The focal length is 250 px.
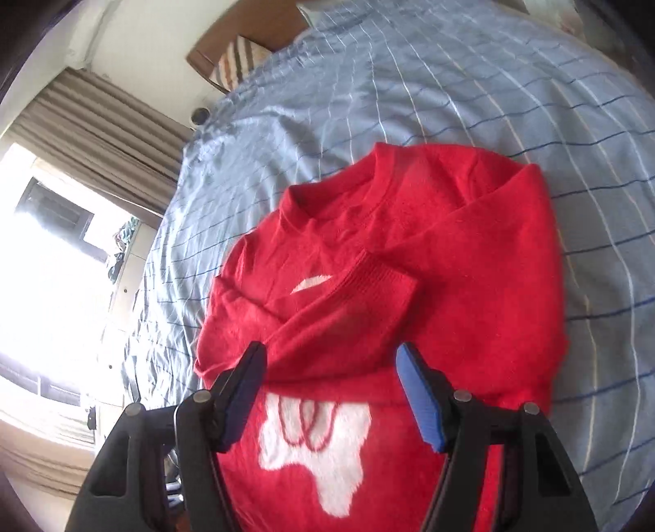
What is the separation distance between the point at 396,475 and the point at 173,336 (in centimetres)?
44.9

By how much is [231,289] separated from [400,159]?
0.831 ft

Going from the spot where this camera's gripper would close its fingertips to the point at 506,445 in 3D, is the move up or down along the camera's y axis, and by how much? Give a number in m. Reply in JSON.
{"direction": "down", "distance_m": 0.020}

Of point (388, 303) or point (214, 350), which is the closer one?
point (388, 303)

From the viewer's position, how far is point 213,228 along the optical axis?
1.498 feet

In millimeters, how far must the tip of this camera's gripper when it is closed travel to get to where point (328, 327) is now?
60

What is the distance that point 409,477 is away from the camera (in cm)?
12.3

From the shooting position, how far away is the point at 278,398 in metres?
0.210

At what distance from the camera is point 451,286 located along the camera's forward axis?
0.507ft

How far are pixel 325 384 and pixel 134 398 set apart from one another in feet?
2.538

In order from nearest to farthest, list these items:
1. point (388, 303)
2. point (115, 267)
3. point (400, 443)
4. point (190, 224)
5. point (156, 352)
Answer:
point (400, 443) < point (388, 303) < point (156, 352) < point (190, 224) < point (115, 267)

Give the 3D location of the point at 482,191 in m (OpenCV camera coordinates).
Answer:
(0.114, -0.068, 0.157)

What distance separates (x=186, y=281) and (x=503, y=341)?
518 millimetres

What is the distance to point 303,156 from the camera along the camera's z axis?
1.121 feet

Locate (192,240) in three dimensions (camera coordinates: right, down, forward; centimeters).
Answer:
(-31.9, -9.5, 50.9)

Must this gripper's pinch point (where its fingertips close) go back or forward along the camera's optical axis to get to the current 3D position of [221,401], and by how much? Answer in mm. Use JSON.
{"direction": "back", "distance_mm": 57}

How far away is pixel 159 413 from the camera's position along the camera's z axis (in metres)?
0.064

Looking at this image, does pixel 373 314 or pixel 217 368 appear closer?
pixel 373 314

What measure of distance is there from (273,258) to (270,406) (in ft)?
0.549

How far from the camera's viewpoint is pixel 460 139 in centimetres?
19.5

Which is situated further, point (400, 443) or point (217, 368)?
point (217, 368)

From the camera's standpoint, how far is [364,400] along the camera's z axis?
0.164 meters

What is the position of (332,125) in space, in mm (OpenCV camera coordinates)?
(2, -243, 338)

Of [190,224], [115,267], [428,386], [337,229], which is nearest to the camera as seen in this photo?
[428,386]

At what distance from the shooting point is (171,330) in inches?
16.63

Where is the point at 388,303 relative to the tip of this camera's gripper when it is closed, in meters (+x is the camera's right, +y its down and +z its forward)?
(0.040, -0.021, 0.047)

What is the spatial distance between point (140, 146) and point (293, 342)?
2.371 m
